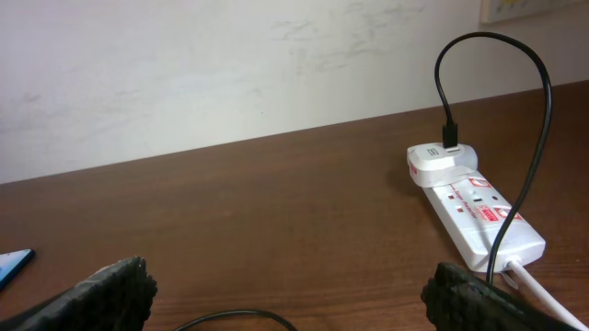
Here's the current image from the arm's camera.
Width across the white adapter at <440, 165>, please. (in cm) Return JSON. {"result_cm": 4.6}
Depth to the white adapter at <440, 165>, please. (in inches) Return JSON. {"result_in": 13.0}
